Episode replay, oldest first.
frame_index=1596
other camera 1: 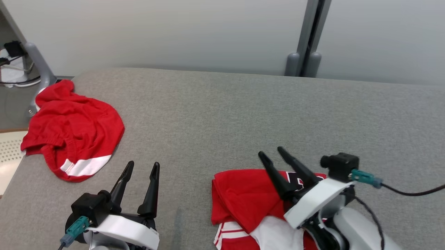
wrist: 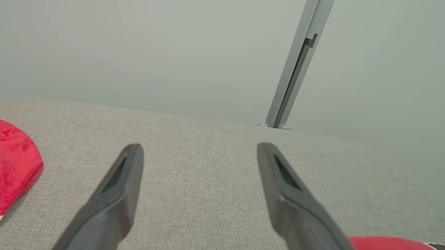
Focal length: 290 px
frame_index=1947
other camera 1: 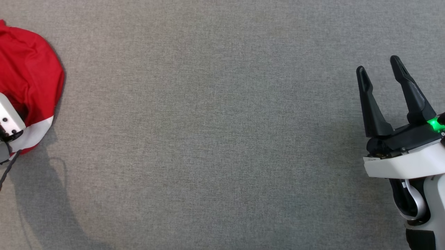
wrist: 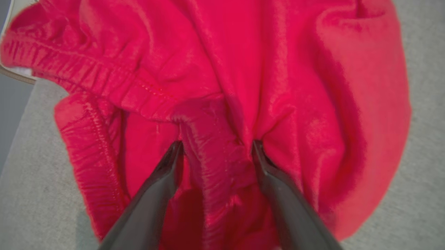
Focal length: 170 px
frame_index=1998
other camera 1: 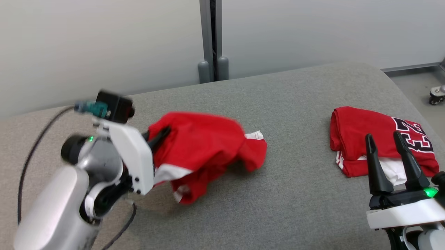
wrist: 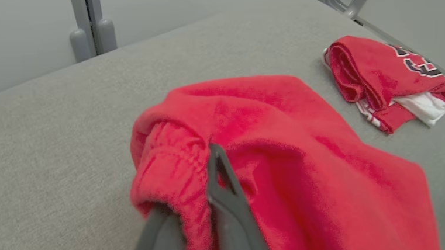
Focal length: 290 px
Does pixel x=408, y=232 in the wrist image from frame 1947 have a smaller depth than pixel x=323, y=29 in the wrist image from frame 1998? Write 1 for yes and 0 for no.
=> 1
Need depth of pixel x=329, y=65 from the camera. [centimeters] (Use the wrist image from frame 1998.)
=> 45.9
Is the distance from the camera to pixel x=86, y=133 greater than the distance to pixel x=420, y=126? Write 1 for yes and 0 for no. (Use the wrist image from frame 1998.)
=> 0
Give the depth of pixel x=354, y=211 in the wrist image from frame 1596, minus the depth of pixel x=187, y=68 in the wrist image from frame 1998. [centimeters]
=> -9.0
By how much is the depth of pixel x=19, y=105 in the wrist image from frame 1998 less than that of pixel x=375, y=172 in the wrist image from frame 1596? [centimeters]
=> 8.5
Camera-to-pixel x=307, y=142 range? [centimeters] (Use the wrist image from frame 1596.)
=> 47.7
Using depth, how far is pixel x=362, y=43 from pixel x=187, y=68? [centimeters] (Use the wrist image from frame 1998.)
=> 27.1
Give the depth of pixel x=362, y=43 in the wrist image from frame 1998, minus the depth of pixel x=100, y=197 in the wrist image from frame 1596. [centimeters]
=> 37.6
